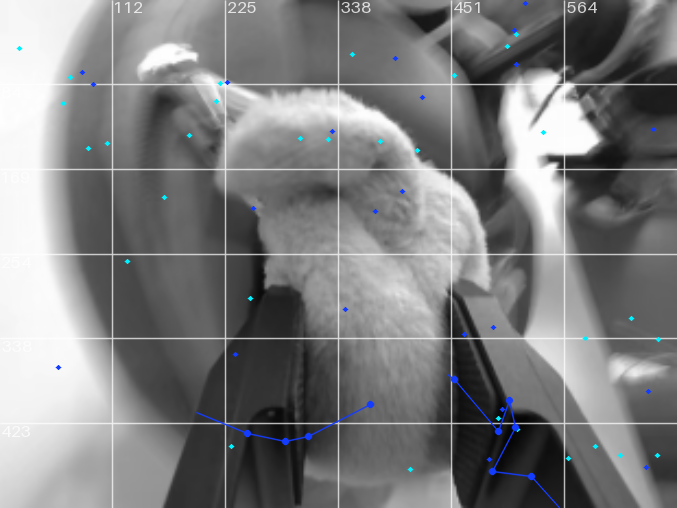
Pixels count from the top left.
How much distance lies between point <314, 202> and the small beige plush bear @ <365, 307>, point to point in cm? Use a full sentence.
A straight line from point <314, 202> to the small beige plush bear @ <365, 307> would be 2.3 centimeters long.
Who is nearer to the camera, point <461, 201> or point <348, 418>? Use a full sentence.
Looking at point <461, 201> and point <348, 418>, what sits nearer the lens is point <348, 418>.
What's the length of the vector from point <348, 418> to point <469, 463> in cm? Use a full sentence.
As the crow flies, point <348, 418> to point <469, 463> is 2.2 centimeters.
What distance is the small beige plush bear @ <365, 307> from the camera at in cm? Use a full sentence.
Seen from the camera, the small beige plush bear @ <365, 307> lies at a depth of 7.5 centimeters.
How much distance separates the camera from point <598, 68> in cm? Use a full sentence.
Point <598, 68> has a depth from the camera of 27.5 centimeters.
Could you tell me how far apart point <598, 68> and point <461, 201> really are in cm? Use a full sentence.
From point <598, 68> to point <461, 201> it is 25.7 centimeters.
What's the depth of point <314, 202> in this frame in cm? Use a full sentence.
The range from the camera to point <314, 202> is 8.1 centimeters.
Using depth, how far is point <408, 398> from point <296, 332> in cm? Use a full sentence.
A straight line from point <408, 398> to point <296, 332> would be 2.3 centimeters long.
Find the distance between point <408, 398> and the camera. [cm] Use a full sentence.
The distance from the camera to point <408, 398> is 7.2 centimeters.
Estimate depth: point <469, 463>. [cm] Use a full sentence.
The distance between the lens and point <469, 463> is 7.1 centimeters.
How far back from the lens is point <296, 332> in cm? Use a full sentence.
The depth of point <296, 332> is 7.1 centimeters.
